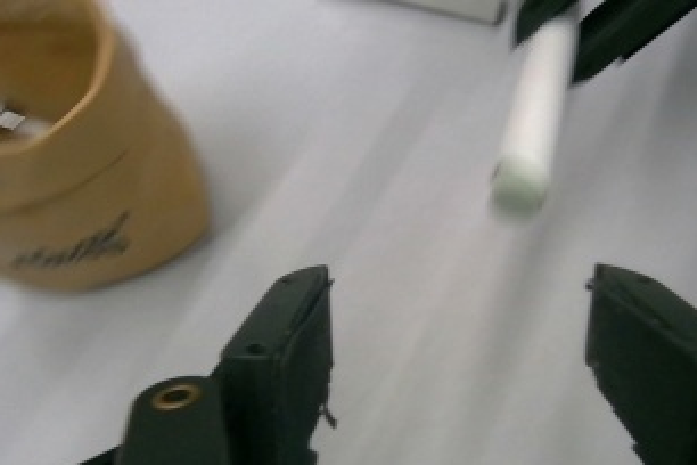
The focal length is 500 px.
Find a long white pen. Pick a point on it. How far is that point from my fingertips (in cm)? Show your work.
Where the fingertips would meet: at (450, 306), depth ≈ 11.4 cm
Long white pen: at (522, 169), depth ≈ 11.0 cm
Ahead = object depth - fingertip depth = 11.0 - 11.4 = -0.4 cm
Right of the fingertips ≈ 1.6 cm
Down from the fingertips ≈ -3.1 cm
Total distance = √(ahead² + right² + down²) = √((-0.4)² + 1.6² + (-3.1)²) = 3.5 cm
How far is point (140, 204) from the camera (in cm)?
15.5
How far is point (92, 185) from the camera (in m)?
0.138
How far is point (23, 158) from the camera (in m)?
0.121
